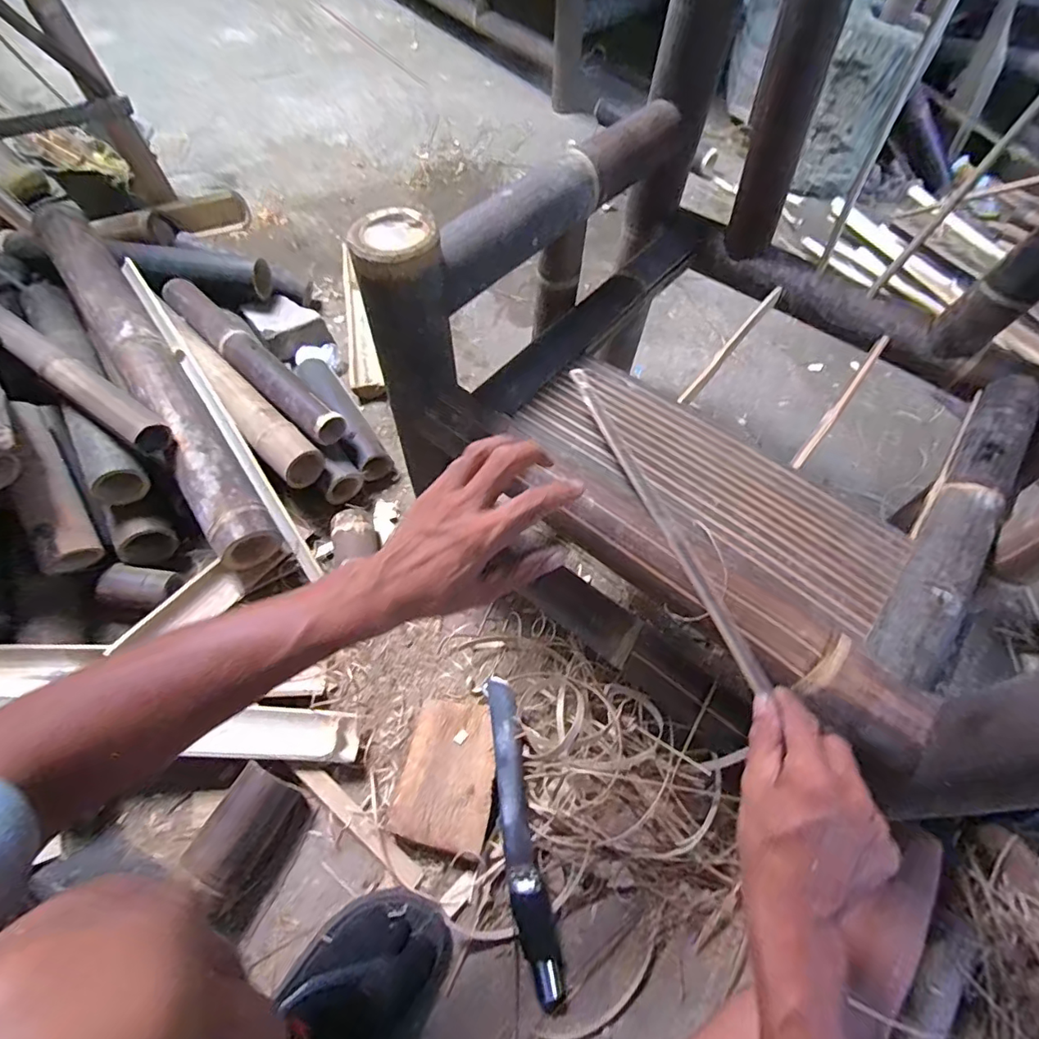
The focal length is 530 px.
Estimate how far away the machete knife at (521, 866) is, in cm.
63.1
